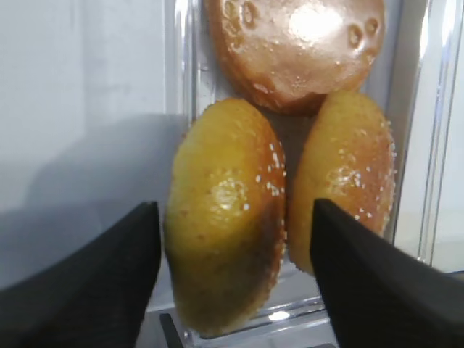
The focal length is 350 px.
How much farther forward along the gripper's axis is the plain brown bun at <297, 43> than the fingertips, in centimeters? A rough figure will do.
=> approx. 8 centimeters
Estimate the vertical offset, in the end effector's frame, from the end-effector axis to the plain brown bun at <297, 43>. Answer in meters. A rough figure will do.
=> 0.06 meters up
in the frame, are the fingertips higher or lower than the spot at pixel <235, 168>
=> lower
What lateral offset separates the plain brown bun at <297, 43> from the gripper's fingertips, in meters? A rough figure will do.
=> 0.03 meters right
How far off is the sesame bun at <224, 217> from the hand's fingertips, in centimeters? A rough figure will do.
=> approx. 2 centimeters
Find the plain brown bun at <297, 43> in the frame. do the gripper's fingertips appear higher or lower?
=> lower
